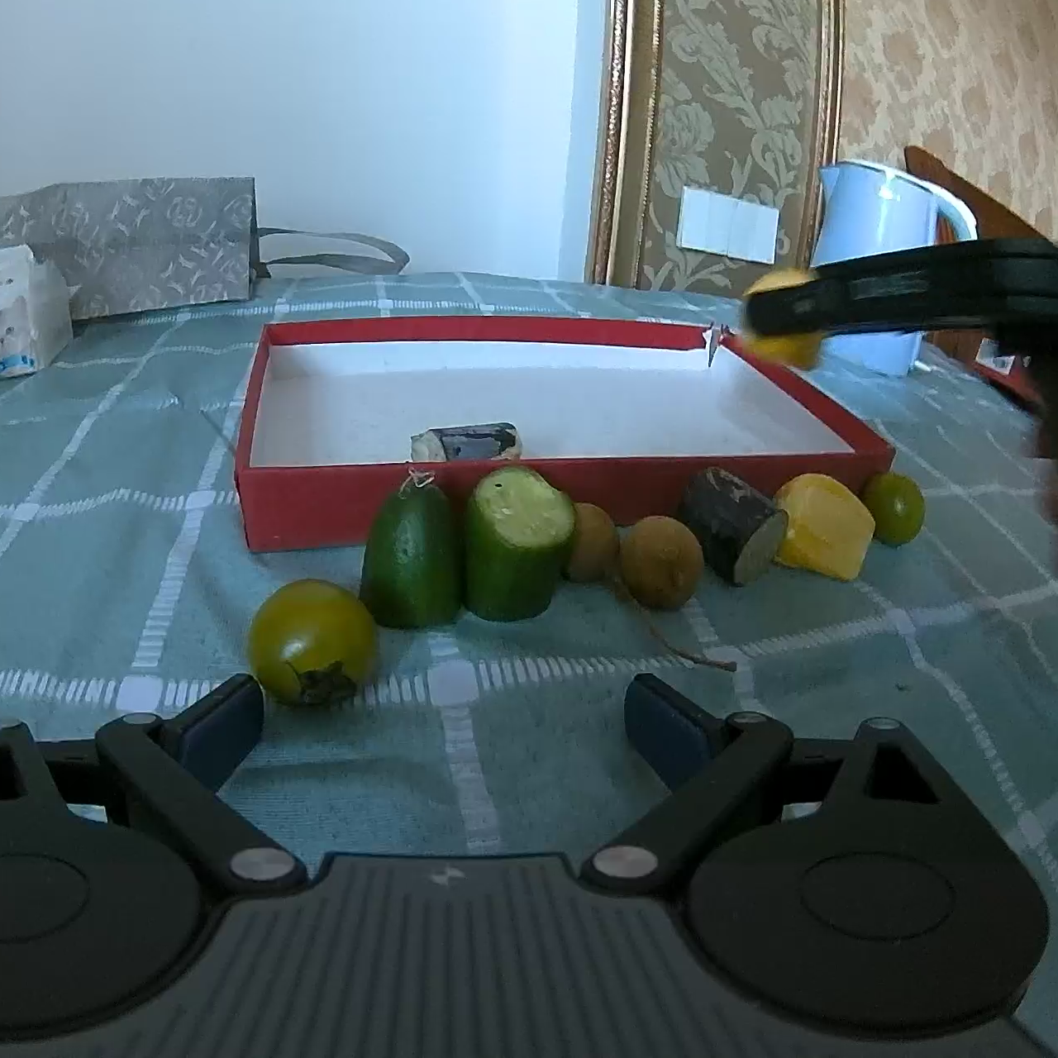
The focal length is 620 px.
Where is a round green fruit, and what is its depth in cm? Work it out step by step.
Position in the image: (310, 640)
Opposite edges: (247, 645), (377, 639)
Apparent size = sqrt((377 - 247)**2 + (645 - 639)**2) = 130 px
Physical size ~ 3.4 cm
Depth = focal length * physical size / apparent size = 620 * 3.4 / 130 = 16.2 cm
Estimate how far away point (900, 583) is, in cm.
22.2
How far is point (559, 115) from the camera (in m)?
0.715
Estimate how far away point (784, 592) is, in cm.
21.6
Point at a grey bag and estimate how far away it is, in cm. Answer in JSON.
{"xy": [121, 232], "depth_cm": 45.4}
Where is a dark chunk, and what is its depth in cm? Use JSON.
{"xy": [732, 521], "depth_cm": 20.7}
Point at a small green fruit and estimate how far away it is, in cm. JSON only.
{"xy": [894, 507], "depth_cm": 23.8}
